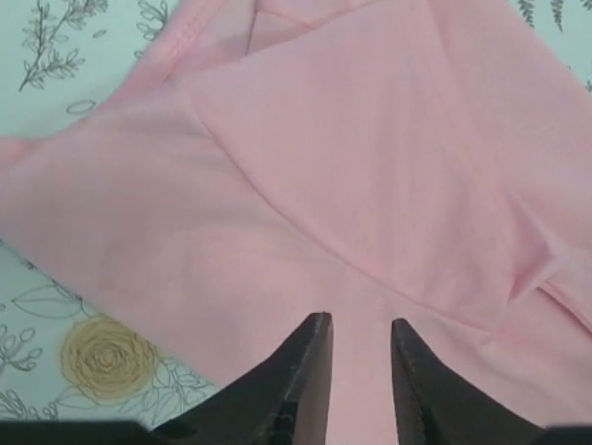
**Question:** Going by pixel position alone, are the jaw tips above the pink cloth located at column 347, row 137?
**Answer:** No.

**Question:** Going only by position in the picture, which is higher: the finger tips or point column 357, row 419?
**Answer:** The finger tips are higher in the picture.

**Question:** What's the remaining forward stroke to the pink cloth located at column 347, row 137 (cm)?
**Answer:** 13.1 centimeters along the approach axis.

